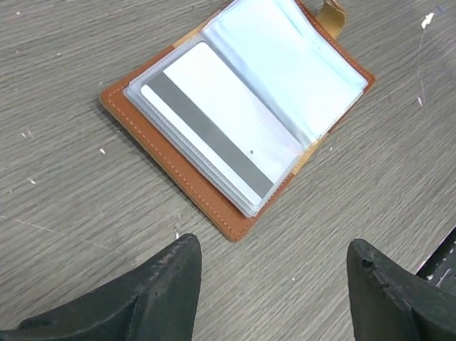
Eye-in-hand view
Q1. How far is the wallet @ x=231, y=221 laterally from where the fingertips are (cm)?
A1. Left 2.3 centimeters.

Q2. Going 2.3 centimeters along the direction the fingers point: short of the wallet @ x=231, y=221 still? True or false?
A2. True.

